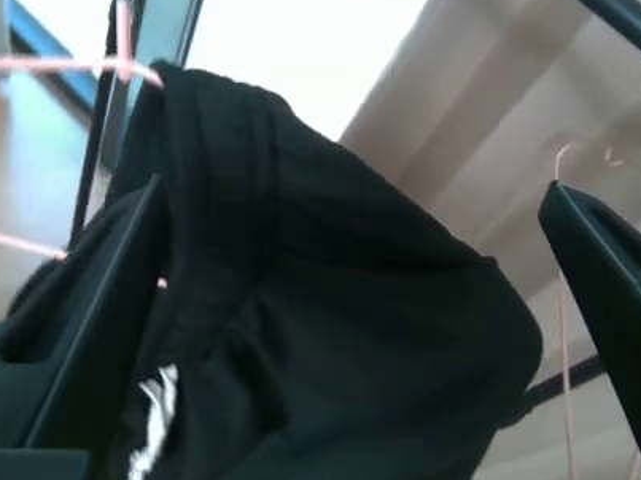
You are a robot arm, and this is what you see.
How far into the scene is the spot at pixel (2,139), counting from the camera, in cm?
142.4 centimeters
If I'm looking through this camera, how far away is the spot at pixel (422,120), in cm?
54.6 centimeters
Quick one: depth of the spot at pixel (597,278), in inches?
4.9 inches
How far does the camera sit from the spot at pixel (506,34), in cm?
45.1 centimeters
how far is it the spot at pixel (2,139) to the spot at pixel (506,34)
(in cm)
144.6 centimeters
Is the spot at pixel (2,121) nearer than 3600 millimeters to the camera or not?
yes
